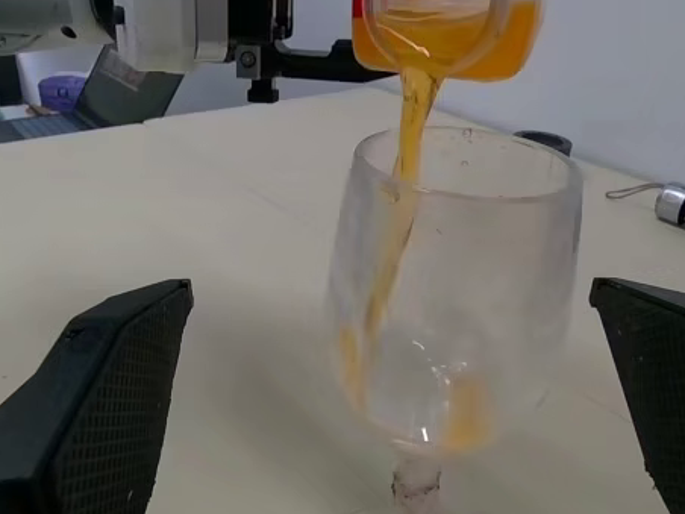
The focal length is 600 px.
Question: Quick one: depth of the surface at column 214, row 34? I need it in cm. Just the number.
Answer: 22.0

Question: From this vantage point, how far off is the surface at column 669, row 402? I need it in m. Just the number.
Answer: 0.082

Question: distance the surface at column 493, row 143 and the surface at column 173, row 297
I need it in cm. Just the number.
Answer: 12.3

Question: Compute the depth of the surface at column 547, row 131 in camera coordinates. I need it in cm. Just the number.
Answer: 73.5

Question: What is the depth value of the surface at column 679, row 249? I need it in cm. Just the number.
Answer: 51.7

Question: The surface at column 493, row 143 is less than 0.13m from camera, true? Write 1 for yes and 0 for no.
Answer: 0

